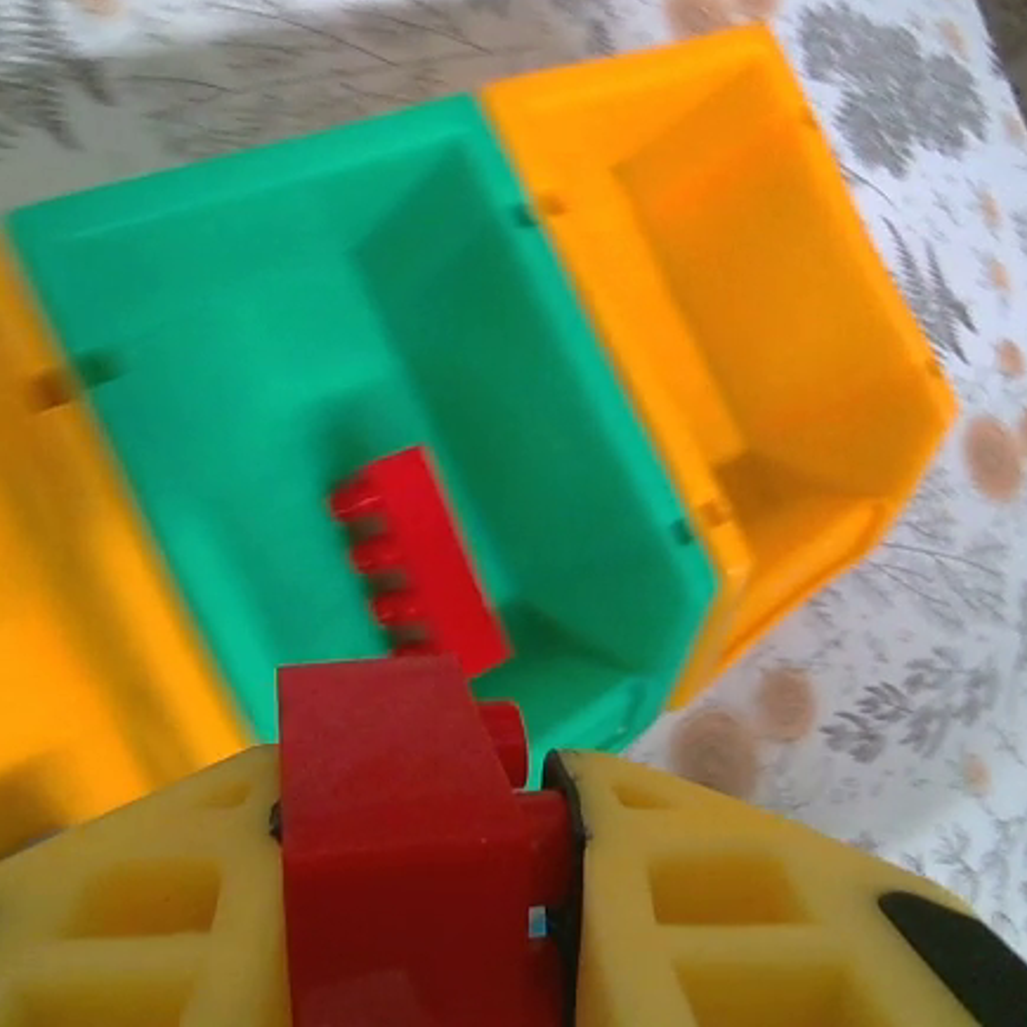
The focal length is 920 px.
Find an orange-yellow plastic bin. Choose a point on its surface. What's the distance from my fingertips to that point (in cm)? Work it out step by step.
Where the fingertips would meet: pixel (431, 798), depth ≈ 9.4 cm
Orange-yellow plastic bin: pixel (770, 352), depth ≈ 32.5 cm
Forward = object depth - fingertip depth = 32.5 - 9.4 = 23.1 cm
Right of the fingertips ≈ 12.5 cm
Down from the fingertips ≈ -7.3 cm
Distance = √(forward² + right² + down²) = √(23.1² + 12.5² + (-7.3)²) = 27.3 cm
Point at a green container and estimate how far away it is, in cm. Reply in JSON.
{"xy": [289, 312], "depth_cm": 28.0}
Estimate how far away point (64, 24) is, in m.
0.271
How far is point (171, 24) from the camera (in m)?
0.285
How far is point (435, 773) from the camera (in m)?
0.076
